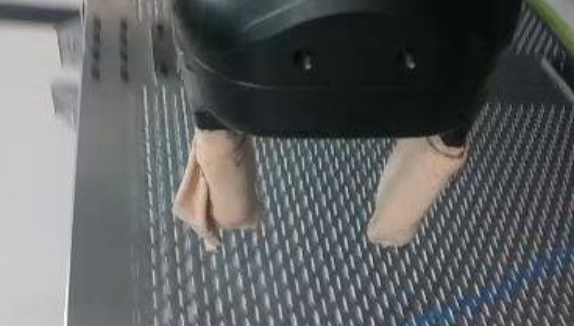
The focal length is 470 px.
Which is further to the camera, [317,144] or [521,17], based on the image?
[521,17]

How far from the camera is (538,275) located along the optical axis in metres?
0.48

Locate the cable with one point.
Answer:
(503,290)

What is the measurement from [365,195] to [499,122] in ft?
0.88

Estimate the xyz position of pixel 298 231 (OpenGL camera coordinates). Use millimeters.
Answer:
(11, -66, -452)

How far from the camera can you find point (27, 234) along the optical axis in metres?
0.40

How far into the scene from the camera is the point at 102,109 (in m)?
0.49

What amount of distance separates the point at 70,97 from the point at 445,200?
42.7cm

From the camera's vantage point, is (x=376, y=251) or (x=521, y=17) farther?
(x=521, y=17)

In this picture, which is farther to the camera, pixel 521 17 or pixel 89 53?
pixel 521 17

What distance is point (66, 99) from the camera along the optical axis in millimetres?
526

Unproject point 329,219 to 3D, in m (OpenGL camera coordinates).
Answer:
(0.043, -0.056, -0.470)

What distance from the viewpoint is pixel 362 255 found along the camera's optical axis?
451 mm

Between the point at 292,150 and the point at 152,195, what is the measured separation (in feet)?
0.53

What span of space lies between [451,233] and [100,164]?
0.36 meters

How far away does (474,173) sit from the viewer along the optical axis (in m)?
0.57

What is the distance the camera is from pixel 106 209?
42.0 centimetres

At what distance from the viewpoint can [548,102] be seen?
2.328 feet
